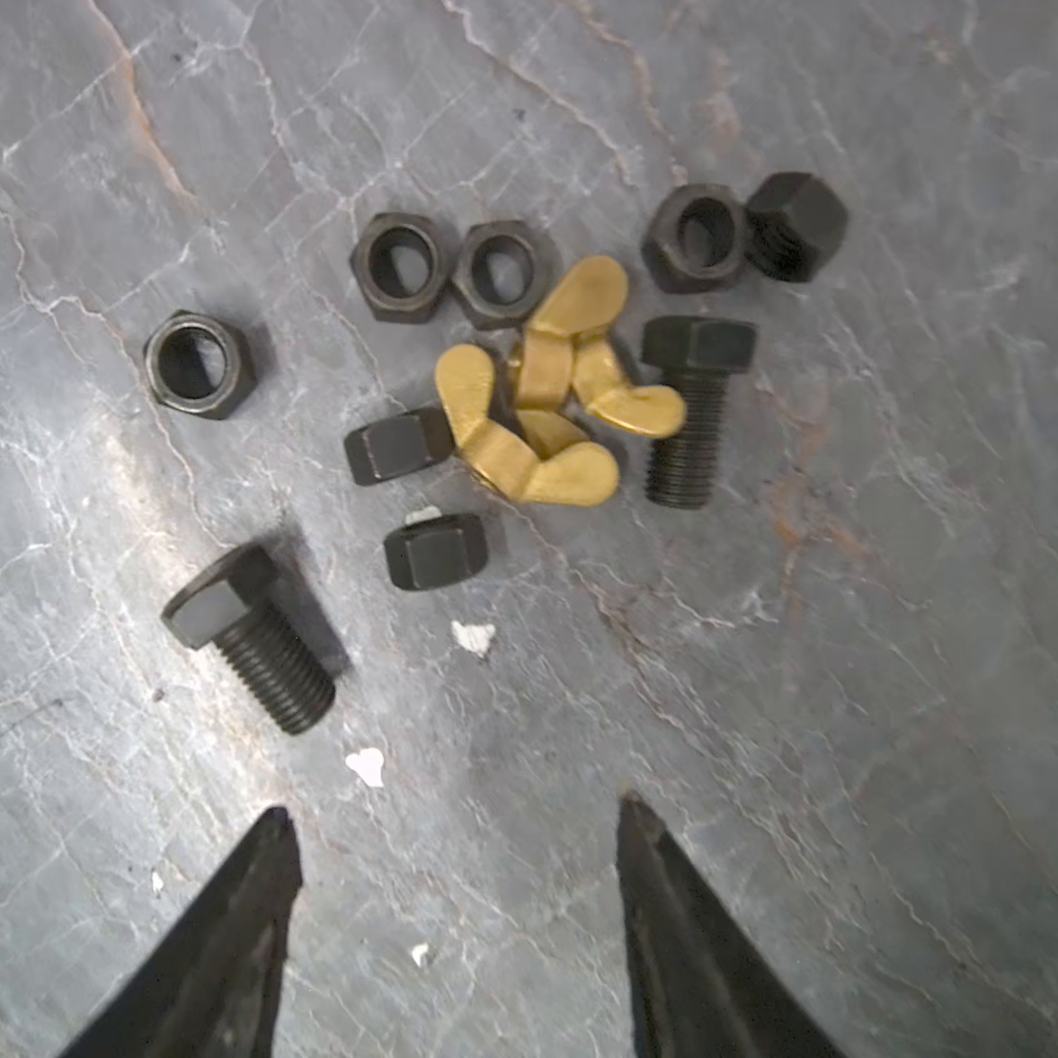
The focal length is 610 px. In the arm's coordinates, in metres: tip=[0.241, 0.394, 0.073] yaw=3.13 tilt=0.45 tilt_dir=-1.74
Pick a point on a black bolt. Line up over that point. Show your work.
Black bolt: pixel (701, 348)
Going straight down, the gripper lands at: (441, 712)
Offset right in the picture: about 0.052 m
Offset up in the picture: about 0.082 m
Picture right, in the arm's axes = (cos(yaw), sin(yaw)) = (cos(3.13), sin(3.13)) = (-1.000, 0.012)
Picture up, in the arm's axes = (-sin(yaw), cos(yaw)) = (-0.012, -1.000)
Move = offset right * picture right + offset up * picture up = 0.052 * (-1.000, 0.012) + 0.082 * (-0.012, -1.000) = (-0.053, -0.081) m
Target = tip + move = (0.241, 0.394) + (-0.053, -0.081) = (0.188, 0.313) m
Length of the move = sqrt((-0.053)^2 + (-0.081)^2) = 0.097 m
Lined up before the move (within 0.02 m)? 0.097 >= 0.02, so no
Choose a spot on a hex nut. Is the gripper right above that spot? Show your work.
Hex nut: pixel (695, 235)
Going straight down, the gripper lands at: (441, 712)
Offset right in the picture: about 0.061 m
Offset up in the picture: about 0.112 m
Picture right, in the arm's axes = (cos(yaw), sin(yaw)) = (cos(3.13), sin(3.13)) = (-1.000, 0.012)
Picture up, in the arm's axes = (-sin(yaw), cos(yaw)) = (-0.012, -1.000)
Move = offset right * picture right + offset up * picture up = 0.061 * (-1.000, 0.012) + 0.112 * (-0.012, -1.000) = (-0.062, -0.111) m
Target = tip + move = (0.241, 0.394) + (-0.062, -0.111) = (0.179, 0.283) m
Length of the move = sqrt((-0.062)^2 + (-0.111)^2) = 0.127 m
Lined up (within 0.02 m)? 0.127 >= 0.02, so no
